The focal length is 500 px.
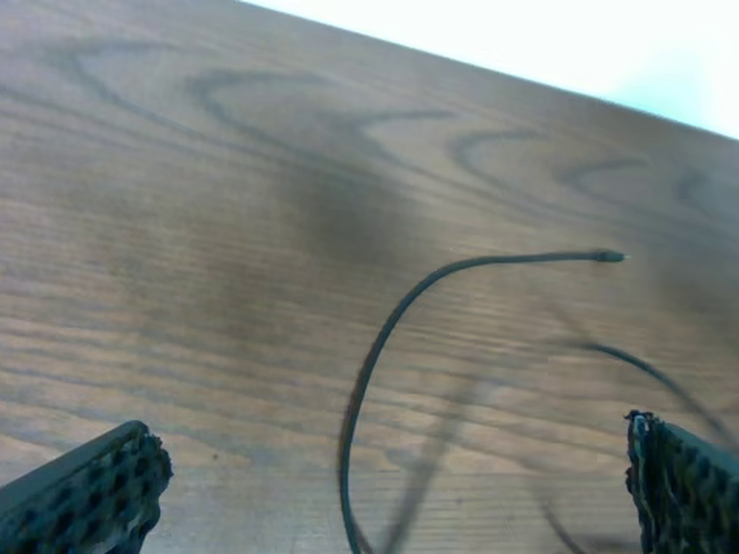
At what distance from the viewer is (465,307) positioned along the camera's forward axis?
1.170 feet

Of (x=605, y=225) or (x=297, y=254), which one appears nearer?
(x=297, y=254)

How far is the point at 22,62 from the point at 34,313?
0.572ft

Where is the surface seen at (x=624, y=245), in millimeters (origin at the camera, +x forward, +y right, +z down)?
(420, 222, -28)

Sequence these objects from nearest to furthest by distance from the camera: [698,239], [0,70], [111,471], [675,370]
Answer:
[111,471] → [0,70] → [675,370] → [698,239]

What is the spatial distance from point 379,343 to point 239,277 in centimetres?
9.9

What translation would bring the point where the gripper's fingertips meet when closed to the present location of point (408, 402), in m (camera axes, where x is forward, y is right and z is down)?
(0.225, 0.020, 0.047)

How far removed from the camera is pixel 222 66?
1.244 feet

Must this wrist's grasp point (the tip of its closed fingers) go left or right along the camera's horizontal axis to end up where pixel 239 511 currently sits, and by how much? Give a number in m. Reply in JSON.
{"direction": "left", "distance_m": 0.076}

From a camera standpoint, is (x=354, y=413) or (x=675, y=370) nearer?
(x=354, y=413)

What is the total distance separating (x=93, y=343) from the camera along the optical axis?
28.8cm

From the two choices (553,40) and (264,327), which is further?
(553,40)

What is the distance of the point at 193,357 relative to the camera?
0.977 feet

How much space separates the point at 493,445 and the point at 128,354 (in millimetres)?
229

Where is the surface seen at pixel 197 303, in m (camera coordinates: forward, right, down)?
(0.310, -0.103, 0.016)

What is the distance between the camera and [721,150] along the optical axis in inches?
20.06

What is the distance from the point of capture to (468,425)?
0.33 metres

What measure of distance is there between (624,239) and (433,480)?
0.27 m

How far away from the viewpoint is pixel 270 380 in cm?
30.4

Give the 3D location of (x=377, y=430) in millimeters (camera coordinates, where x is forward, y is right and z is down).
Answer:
(309, 6, 95)

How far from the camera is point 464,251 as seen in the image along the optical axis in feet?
1.23

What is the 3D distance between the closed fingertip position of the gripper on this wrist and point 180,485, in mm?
220

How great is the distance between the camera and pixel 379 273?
34.9cm

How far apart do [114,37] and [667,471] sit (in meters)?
0.42

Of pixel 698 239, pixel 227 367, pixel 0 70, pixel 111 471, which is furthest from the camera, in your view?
pixel 698 239

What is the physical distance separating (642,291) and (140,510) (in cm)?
41.5

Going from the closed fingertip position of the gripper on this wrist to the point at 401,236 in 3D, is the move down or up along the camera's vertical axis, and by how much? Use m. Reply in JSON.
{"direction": "up", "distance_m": 0.064}
